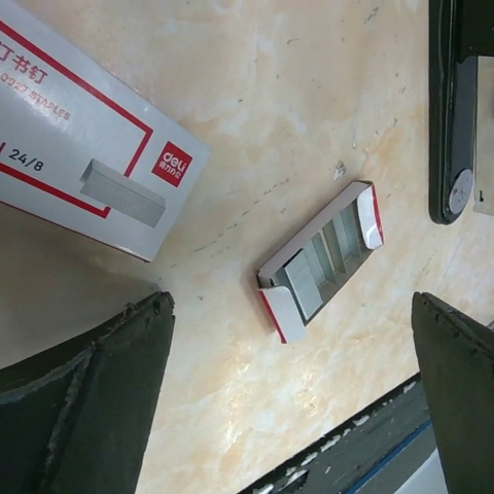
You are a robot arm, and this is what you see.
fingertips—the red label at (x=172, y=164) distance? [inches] roughly 2.3 inches
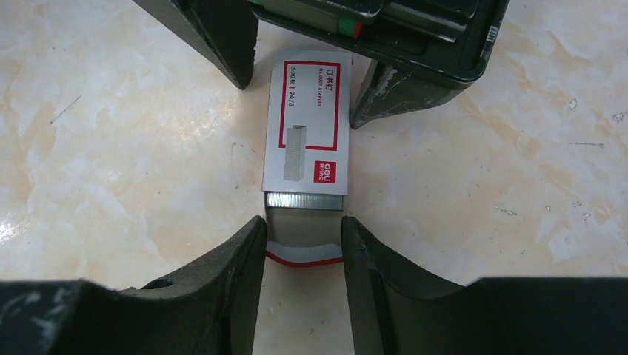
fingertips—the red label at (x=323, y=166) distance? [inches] roughly 1.1 inches
